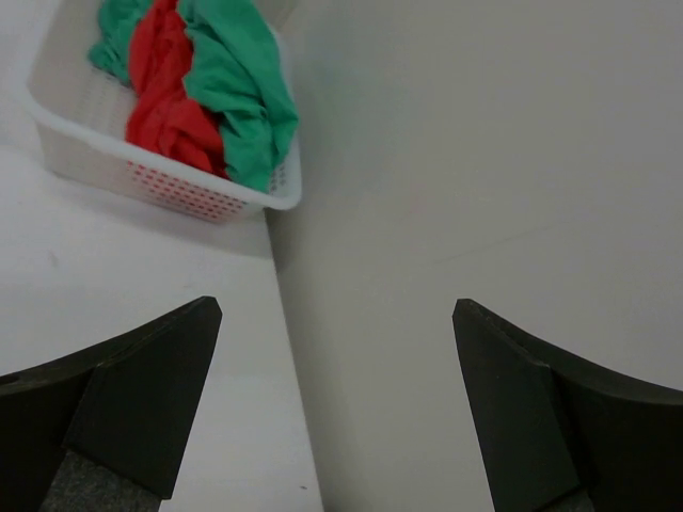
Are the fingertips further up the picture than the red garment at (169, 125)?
No
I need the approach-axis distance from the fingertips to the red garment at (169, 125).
267 mm
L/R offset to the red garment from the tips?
Left 170 mm
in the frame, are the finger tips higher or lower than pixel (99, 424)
Higher
